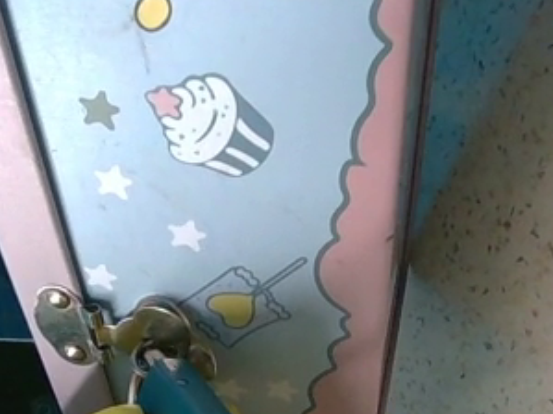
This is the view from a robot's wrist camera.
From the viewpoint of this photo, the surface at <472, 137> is 9.3 inches away.
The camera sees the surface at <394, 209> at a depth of 4.5 inches.
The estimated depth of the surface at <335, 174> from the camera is 4.4 inches.
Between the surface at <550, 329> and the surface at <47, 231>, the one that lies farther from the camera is the surface at <550, 329>.
